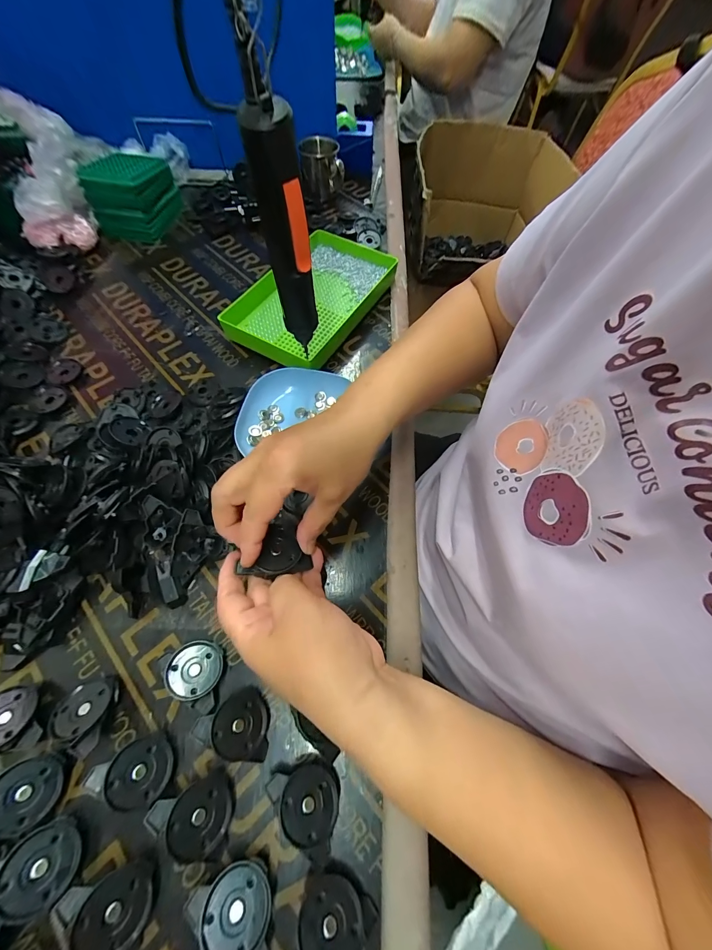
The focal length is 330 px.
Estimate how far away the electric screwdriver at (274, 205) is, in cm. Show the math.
Edge pixels: (250, 60), (306, 350)
Real span across the view ≈ 23.6 cm
Span in pixels = sqrt((306 - 250)^2 + (350 - 60)^2) = 295 px
Distance from the camera = focal length * real span / span in pixels = 330 * 23.6 / 295 = 26.4 cm
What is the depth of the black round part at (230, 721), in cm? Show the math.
Edge pixels: (192, 730), (268, 730)
Real span across the view ≈ 6.1 cm
Span in pixels = 268 - 192 = 76 px
Distance from the camera = focal length * real span / span in pixels = 330 * 6.1 / 76 = 26.5 cm
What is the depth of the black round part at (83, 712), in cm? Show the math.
Edge pixels: (114, 676), (76, 758)
Real span across the view ≈ 7.1 cm
Span in pixels = sqrt((114 - 76)^2 + (758 - 676)^2) = 90 px
Distance from the camera = focal length * real span / span in pixels = 330 * 7.1 / 90 = 26.0 cm
